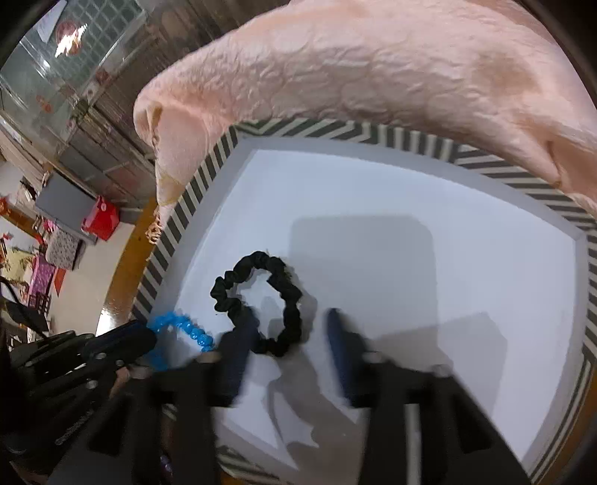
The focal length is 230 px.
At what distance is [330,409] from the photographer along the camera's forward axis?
0.362 feet

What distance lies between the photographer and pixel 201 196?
0.176 meters

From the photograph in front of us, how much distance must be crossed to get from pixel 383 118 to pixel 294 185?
0.277 feet

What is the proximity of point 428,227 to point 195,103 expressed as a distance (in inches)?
8.90

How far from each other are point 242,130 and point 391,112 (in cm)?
12.8

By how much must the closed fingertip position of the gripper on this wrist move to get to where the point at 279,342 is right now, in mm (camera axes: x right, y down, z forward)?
(-7, 15, -2)

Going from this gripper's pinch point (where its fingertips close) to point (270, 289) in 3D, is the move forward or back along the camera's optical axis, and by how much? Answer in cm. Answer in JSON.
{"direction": "forward", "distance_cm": 2.1}

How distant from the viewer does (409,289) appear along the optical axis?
0.119m

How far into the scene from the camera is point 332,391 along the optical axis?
0.114m

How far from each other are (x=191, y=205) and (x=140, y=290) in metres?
0.080

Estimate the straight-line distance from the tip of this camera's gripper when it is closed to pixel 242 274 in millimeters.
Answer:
45

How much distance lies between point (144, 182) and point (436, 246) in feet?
5.064

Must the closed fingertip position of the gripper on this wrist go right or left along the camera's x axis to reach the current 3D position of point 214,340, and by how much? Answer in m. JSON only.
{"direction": "left", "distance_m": 0.055}

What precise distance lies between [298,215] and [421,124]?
4.22 inches

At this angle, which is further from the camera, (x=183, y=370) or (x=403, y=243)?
(x=403, y=243)

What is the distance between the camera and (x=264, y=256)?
0.489ft

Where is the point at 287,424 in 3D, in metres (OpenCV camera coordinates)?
(-0.001, 0.106, 0.115)

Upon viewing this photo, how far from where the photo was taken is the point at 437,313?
108 mm

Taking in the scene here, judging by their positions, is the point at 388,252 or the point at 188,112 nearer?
the point at 388,252

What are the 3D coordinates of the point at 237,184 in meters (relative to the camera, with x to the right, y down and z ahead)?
(-0.046, -0.063, 0.195)

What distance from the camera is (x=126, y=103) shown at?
54.4cm

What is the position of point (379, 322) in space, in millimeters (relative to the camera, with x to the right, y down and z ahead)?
(52, 38, 120)

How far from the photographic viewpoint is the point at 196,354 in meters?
0.152

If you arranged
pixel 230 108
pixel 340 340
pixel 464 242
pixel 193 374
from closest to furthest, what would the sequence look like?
pixel 193 374
pixel 340 340
pixel 464 242
pixel 230 108

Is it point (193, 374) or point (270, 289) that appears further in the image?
point (270, 289)

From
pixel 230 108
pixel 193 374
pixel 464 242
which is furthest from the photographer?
pixel 230 108

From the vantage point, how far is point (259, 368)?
13.4 cm
